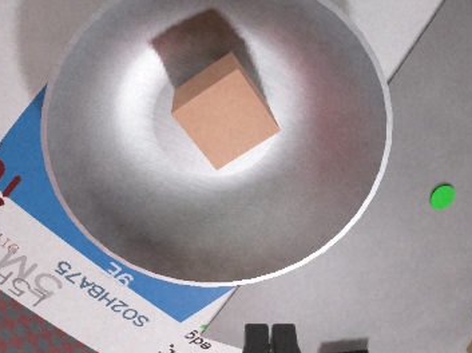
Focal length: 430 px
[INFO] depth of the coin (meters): 0.263
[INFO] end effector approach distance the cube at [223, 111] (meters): 0.116
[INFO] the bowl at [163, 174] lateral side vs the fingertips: left
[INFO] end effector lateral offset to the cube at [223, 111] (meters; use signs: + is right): -0.012
